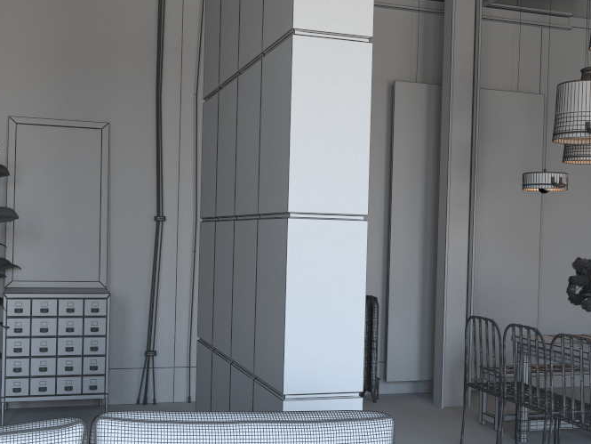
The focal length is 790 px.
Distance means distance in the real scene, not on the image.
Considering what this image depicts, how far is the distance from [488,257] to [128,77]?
383 centimetres

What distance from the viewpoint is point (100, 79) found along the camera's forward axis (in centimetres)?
682

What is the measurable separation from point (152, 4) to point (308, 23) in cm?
377

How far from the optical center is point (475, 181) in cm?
716

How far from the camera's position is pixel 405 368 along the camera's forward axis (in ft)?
24.6

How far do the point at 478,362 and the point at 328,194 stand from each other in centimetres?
471

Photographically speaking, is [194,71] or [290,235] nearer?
[290,235]

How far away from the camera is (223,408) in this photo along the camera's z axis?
4628 millimetres

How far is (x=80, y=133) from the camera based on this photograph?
6730 mm

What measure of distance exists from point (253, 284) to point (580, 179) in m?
5.40

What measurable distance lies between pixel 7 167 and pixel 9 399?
74.7 inches

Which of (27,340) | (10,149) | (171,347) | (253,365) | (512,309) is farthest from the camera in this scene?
(512,309)

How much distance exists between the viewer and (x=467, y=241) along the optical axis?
7.20m

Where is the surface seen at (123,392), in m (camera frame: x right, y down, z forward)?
(-1.51, 1.50, 6.85)

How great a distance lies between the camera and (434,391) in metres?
7.17

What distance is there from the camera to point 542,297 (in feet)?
26.8

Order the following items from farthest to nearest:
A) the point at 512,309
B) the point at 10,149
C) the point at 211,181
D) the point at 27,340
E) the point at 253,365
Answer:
the point at 512,309 > the point at 10,149 > the point at 27,340 > the point at 211,181 > the point at 253,365

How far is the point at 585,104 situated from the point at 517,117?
2579 mm

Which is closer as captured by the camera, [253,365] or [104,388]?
[253,365]

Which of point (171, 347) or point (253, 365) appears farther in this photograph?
point (171, 347)

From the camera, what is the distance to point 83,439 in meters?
2.34

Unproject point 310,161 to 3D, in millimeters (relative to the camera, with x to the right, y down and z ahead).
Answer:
(68, -272, 3569)

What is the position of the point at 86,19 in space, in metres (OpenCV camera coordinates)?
(-1.79, -1.73, 6.79)
